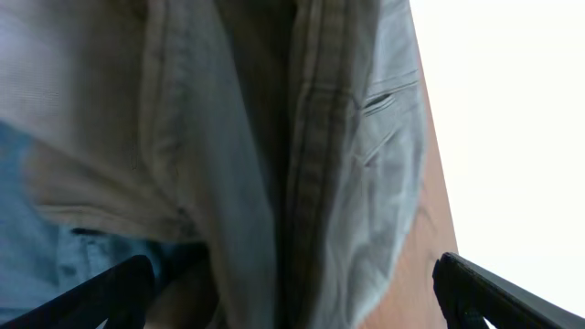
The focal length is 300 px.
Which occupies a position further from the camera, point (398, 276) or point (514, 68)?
point (398, 276)

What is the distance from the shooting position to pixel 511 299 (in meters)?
0.063

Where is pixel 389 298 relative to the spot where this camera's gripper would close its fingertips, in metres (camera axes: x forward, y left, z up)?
(0.383, -0.155, -0.182)

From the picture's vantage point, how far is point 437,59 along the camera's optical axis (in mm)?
417

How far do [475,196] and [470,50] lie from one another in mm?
252

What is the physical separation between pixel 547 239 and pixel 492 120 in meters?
0.221

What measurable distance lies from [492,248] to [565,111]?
0.981 feet

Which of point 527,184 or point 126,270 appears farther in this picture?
point 527,184

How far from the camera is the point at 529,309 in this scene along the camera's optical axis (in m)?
0.060

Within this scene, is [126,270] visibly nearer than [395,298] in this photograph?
Yes

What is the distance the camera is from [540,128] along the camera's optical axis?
373mm

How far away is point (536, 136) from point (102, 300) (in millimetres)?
482

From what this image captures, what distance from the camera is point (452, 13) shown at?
1.229ft

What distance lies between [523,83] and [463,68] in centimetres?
7.1

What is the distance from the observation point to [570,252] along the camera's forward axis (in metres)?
0.445

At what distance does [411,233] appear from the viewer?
49.4cm

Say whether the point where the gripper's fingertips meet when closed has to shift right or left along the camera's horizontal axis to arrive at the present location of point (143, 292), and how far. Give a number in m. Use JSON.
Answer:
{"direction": "left", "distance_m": 0.046}

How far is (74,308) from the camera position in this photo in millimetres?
64

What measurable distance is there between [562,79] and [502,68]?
0.060m

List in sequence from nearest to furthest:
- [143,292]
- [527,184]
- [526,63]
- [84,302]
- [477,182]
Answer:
[84,302] < [143,292] < [526,63] < [527,184] < [477,182]

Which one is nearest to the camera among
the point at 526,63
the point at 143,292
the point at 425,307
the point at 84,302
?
the point at 84,302

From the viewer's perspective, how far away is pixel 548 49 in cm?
32.9

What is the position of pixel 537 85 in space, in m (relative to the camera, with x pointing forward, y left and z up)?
(0.353, -0.291, 0.096)

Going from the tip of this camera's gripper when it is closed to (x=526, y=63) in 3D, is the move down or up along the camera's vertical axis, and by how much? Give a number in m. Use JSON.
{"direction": "up", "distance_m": 0.155}

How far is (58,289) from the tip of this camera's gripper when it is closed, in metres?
0.149

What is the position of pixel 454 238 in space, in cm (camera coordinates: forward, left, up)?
(61.1, -33.2, -15.3)

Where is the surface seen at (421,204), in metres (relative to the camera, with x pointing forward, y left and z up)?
(0.501, -0.215, -0.066)
